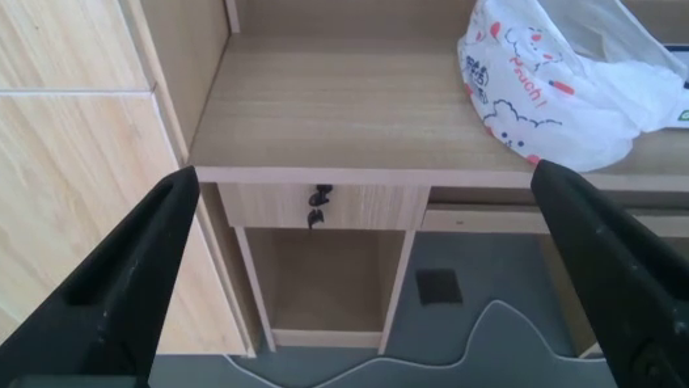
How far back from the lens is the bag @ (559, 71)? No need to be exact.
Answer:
About 18 inches.
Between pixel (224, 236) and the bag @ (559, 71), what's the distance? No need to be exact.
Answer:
approx 19 inches
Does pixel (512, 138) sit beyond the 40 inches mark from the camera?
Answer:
no
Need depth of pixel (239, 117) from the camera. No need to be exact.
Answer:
About 21 inches from the camera.
